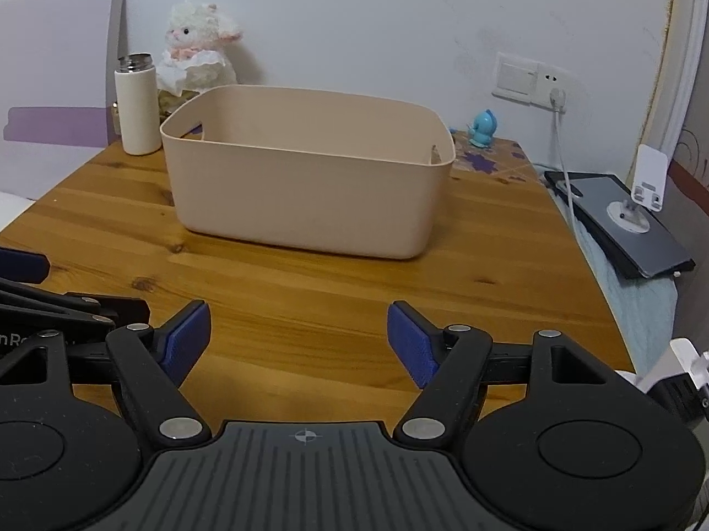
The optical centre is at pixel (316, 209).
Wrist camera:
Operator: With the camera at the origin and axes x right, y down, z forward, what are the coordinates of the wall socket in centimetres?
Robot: (44.4, -25.6, 70.1)
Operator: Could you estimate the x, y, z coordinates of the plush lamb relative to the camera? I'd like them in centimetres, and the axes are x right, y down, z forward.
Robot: (-19.7, -28.6, 68.3)
